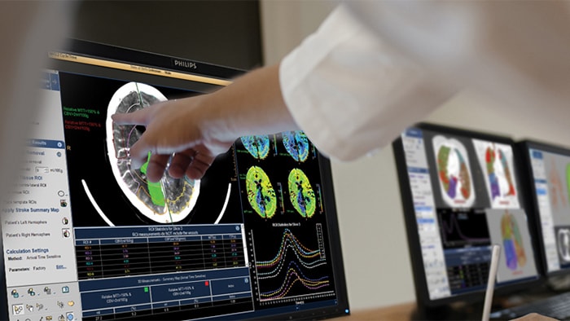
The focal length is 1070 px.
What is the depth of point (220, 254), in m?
1.40
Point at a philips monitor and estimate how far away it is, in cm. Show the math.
Pixel: (462, 213)
Edges: (441, 125), (482, 300)
Size in pixels = √((482 − 441)² + (300 − 125)²) = 180 px
Actual size ≈ 33.0 cm
Depth = focal length × actual size / size in pixels = 1070 × 33.0 / 180 = 196.2 cm
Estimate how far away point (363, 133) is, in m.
1.07
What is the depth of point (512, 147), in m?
2.23
